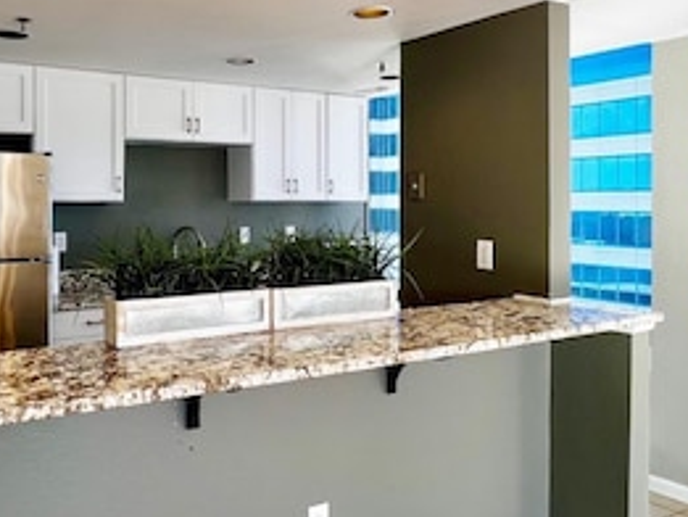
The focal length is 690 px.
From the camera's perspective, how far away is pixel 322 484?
212 centimetres

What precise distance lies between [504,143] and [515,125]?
86 mm

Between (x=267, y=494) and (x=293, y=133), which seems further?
(x=293, y=133)

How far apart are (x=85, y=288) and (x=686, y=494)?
9.94 feet

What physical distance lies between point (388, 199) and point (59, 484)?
3458mm

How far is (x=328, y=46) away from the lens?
318 centimetres

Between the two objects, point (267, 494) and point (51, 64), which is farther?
point (51, 64)

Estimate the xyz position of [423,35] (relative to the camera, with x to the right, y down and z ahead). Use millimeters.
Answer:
(323, -995, 3068)

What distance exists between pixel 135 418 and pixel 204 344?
0.25 metres

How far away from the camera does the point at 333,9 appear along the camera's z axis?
2554 millimetres

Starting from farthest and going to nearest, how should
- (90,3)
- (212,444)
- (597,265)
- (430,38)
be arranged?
(597,265)
(430,38)
(90,3)
(212,444)

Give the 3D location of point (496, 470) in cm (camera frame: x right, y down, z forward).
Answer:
(50, 73, 264)

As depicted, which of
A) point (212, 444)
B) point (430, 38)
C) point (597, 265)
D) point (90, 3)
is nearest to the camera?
point (212, 444)

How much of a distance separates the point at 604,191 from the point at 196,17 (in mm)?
2307

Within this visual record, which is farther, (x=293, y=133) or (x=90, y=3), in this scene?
(x=293, y=133)

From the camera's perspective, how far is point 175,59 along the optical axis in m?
3.28

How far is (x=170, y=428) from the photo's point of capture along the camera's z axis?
1773mm

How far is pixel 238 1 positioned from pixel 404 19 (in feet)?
2.39

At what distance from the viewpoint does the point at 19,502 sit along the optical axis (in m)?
1.54

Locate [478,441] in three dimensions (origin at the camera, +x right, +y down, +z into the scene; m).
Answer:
(0.43, 0.62, 2.57)

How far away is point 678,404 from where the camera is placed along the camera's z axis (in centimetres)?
359

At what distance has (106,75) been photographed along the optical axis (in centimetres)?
349

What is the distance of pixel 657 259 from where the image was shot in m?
3.58
